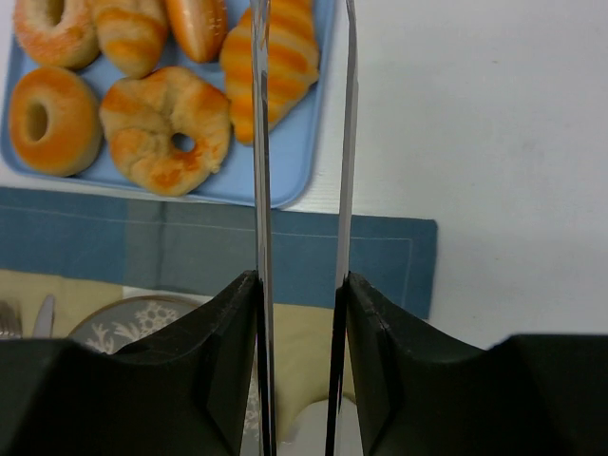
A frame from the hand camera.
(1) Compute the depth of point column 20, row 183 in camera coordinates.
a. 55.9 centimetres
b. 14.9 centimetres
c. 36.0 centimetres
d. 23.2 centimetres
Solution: c
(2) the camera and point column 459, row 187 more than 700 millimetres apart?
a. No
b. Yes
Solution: a
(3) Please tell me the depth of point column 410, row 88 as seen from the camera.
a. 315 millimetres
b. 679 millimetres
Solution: a
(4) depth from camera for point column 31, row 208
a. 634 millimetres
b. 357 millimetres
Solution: b
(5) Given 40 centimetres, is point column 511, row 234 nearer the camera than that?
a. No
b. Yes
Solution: b
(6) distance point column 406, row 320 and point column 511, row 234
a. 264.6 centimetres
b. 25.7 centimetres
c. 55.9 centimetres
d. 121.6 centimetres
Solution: b
